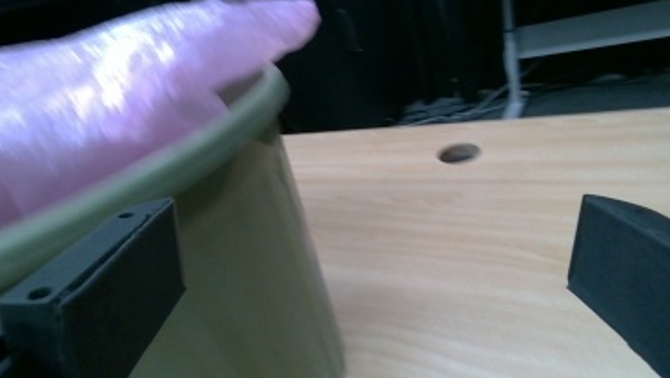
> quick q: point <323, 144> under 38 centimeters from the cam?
No.
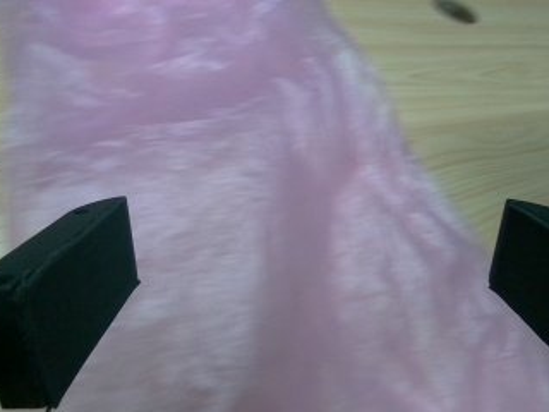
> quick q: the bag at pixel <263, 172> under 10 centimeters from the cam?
No.
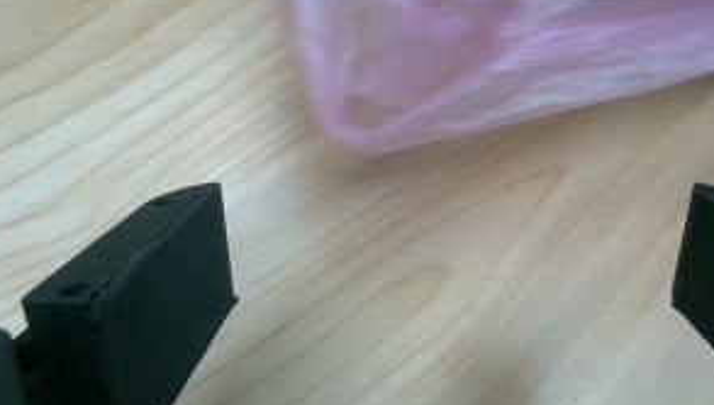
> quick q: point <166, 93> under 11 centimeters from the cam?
No.
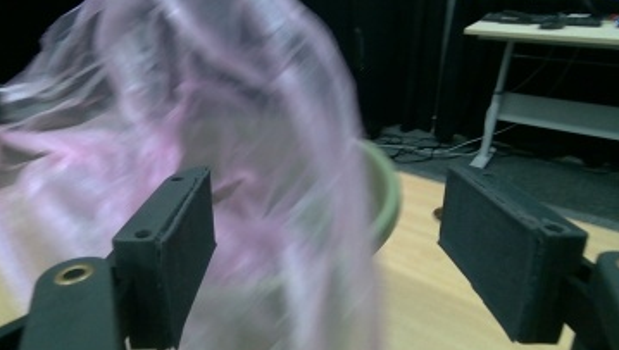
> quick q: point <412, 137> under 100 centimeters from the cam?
No.
